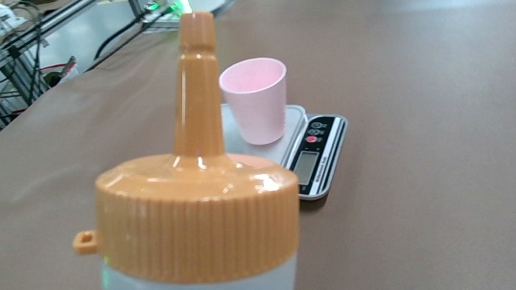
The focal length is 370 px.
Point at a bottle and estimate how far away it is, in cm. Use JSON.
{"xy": [199, 247], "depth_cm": 7.2}
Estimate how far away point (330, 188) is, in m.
0.425
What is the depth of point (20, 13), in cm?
149.4
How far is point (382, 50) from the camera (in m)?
0.622
